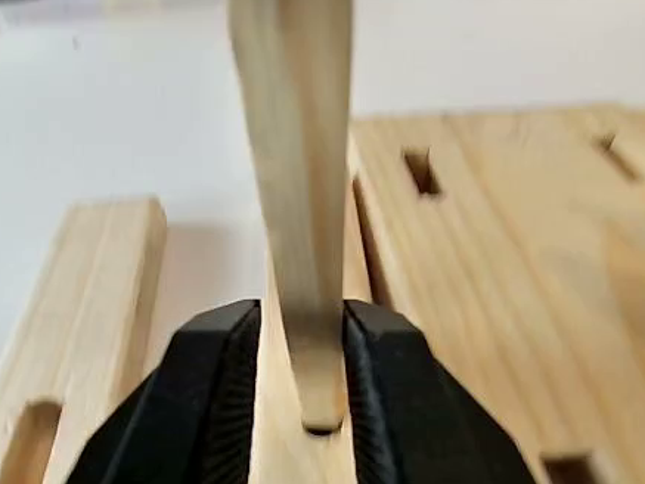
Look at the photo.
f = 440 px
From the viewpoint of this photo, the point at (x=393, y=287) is 145 mm away.
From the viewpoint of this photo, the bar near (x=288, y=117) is 63 mm away.
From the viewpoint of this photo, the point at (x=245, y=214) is 205 mm away.
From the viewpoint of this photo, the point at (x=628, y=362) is 126 mm away.
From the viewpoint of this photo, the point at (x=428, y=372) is 68 mm away.
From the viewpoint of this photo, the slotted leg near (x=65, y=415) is 115 mm away.
